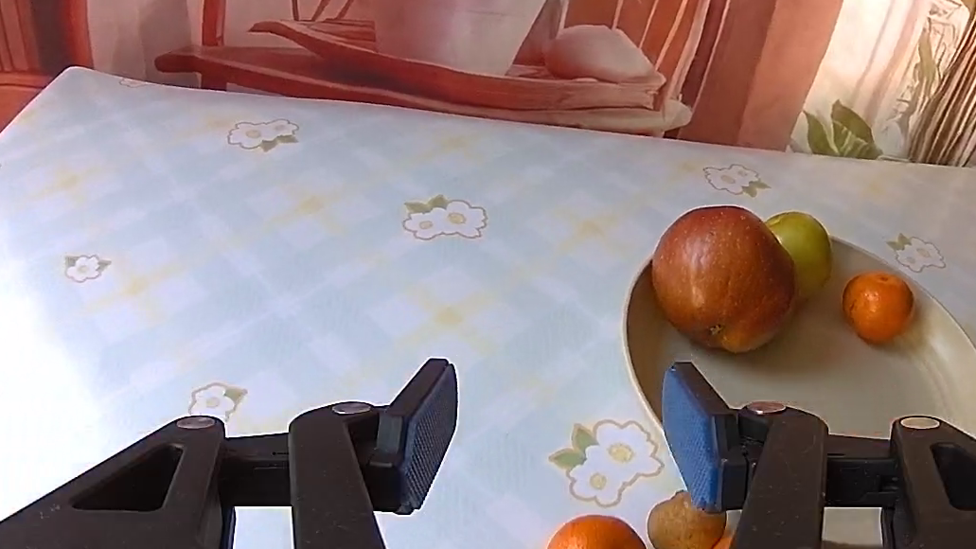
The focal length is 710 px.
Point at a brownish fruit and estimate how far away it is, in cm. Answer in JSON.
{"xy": [724, 279], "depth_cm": 30.3}
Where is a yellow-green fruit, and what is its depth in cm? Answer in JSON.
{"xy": [804, 237], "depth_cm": 34.3}
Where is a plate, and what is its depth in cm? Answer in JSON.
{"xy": [856, 386], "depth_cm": 32.2}
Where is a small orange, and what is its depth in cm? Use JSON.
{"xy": [594, 544], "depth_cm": 21.0}
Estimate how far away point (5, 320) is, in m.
0.257
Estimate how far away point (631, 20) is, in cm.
54.9
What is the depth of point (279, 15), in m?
0.529
